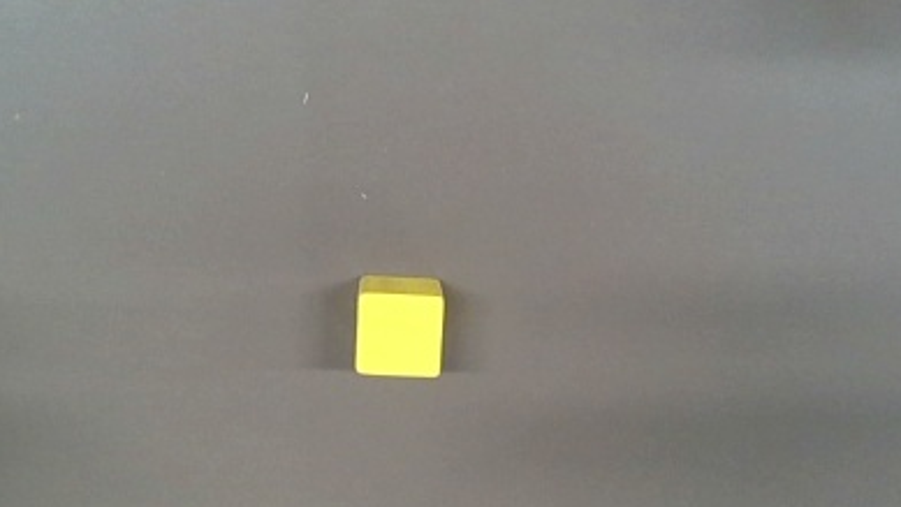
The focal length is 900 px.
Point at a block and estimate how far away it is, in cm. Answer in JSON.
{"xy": [401, 329], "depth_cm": 51.6}
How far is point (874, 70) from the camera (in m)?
0.532
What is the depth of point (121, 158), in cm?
53.8
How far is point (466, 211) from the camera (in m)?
0.549
